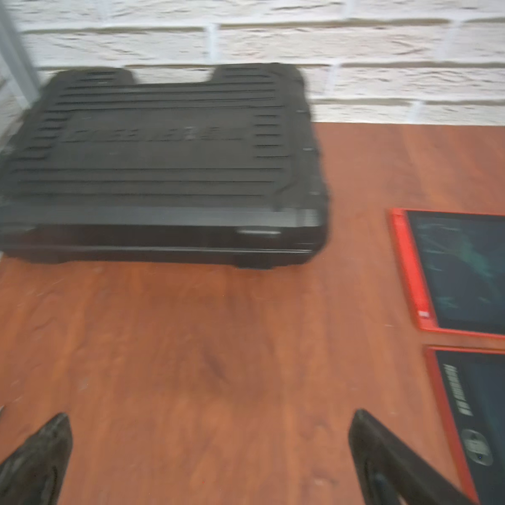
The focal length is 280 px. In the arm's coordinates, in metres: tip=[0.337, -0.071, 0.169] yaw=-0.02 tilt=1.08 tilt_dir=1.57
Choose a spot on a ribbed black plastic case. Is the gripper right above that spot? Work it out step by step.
Ribbed black plastic case: pixel (148, 167)
Where the gripper would land: (224, 448)
Error right in the picture ~ -0.072 m
Error up in the picture ~ 0.229 m
Picture right, in the arm's axes = (cos(yaw), sin(yaw)) = (cos(-0.02), sin(-0.02)) = (1.000, -0.020)
Picture up, in the arm's axes = (-sin(yaw), cos(yaw)) = (0.020, 1.000)
Move = error right * picture right + error up * picture up = -0.072 * (1.000, -0.020) + 0.229 * (0.020, 1.000) = (-0.067, 0.230) m
Target = tip + move = (0.337, -0.071) + (-0.067, 0.230) = (0.270, 0.159) m
Distance to move = sqrt((-0.067)**2 + 0.230**2) = 0.240 m
Lined up (within 0.02 m)? 0.240 >= 0.02, so no
